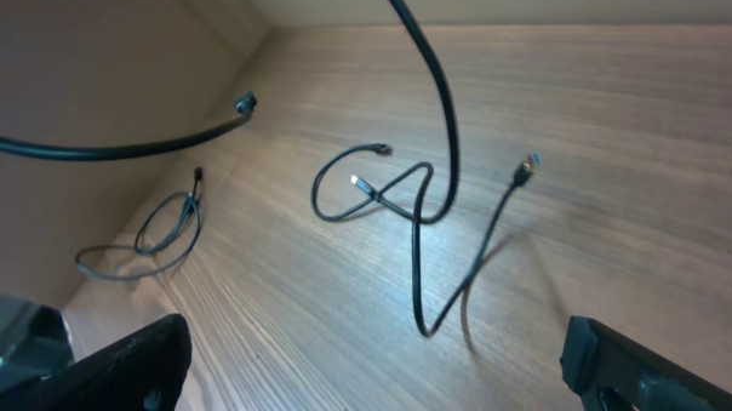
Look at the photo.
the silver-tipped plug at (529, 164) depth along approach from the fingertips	32 centimetres
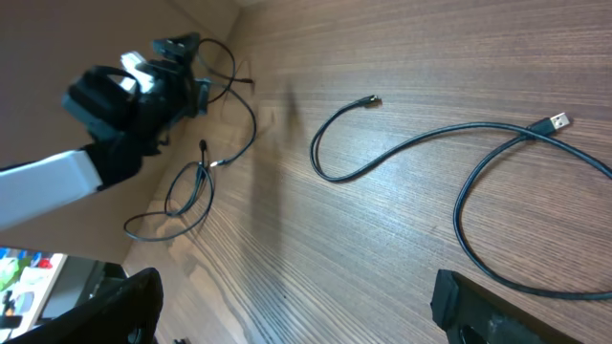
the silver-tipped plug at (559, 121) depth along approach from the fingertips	21 centimetres
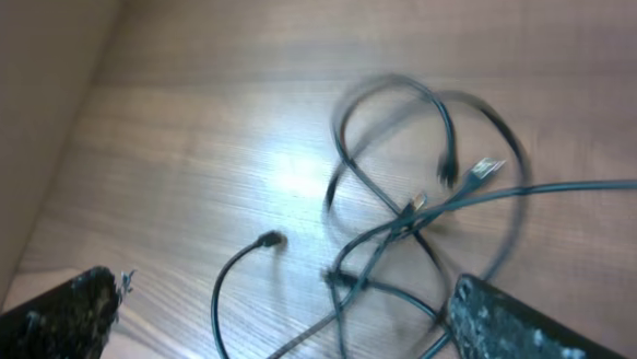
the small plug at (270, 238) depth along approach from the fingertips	23 centimetres
